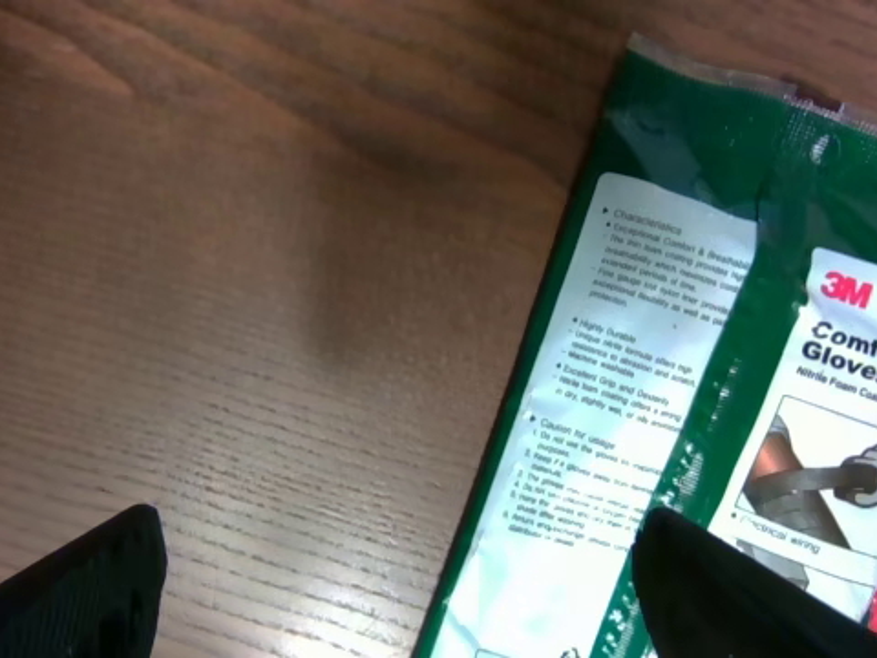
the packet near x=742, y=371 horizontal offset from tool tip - right: 10.6 cm
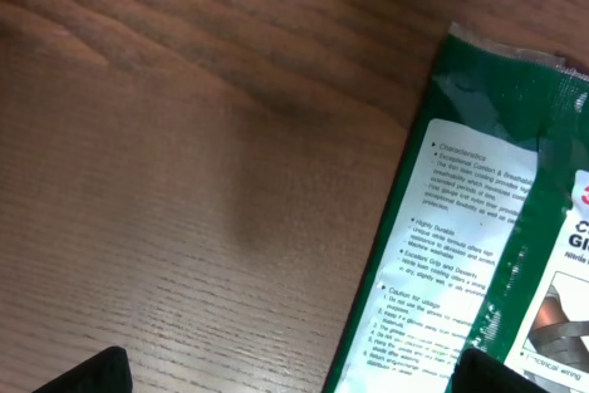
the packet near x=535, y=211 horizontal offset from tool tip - right: 10.9 cm
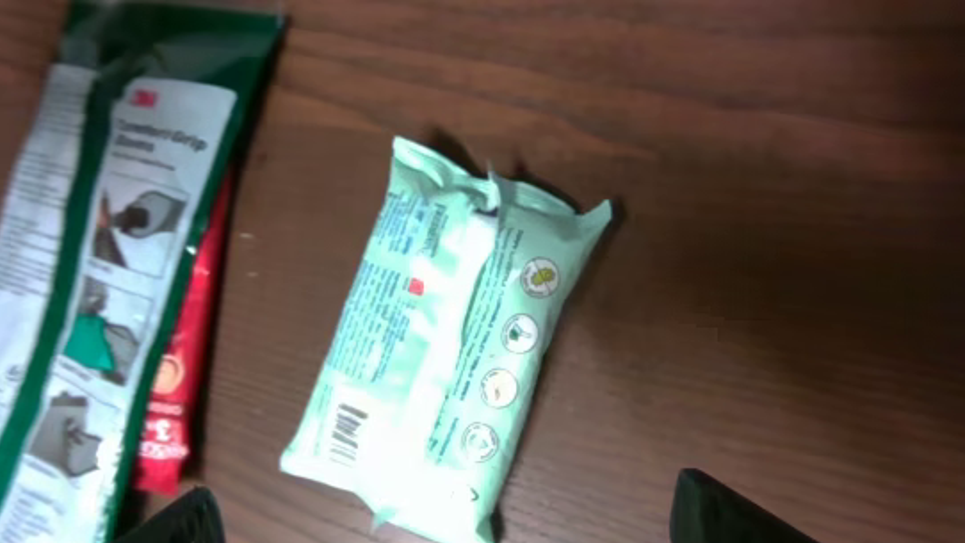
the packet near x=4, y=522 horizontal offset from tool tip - left: 19.4 cm
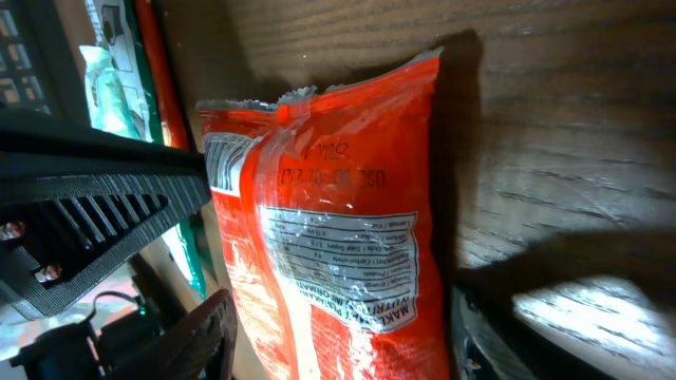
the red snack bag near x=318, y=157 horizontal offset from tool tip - left: 0.4 cm
